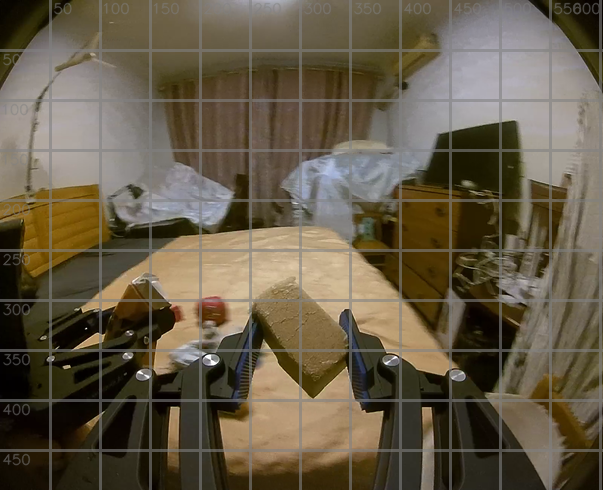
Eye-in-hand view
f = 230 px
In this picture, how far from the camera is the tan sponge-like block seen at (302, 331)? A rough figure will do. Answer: ~0.1 m
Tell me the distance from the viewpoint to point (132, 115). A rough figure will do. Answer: ~1.7 m
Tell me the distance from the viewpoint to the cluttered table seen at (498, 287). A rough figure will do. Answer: ~0.7 m
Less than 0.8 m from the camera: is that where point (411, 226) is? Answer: no
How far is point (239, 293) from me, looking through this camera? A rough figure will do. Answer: ~0.7 m
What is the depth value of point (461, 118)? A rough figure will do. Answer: ~1.2 m
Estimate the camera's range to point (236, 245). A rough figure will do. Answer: ~1.2 m
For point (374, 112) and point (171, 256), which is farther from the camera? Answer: point (374, 112)
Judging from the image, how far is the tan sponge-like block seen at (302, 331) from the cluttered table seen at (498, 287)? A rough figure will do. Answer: ~1.1 m
